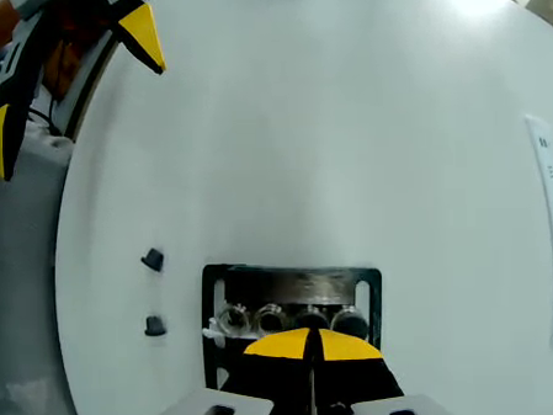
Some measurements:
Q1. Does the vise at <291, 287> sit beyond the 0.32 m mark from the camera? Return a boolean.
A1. false

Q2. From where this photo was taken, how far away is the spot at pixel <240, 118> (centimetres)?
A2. 23.1 cm

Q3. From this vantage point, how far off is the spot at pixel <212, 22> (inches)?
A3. 10.8 in

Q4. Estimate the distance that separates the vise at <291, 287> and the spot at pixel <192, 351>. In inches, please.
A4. 4.4 in

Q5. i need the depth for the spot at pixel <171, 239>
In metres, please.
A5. 0.209 m

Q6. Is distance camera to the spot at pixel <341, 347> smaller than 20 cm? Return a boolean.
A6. true

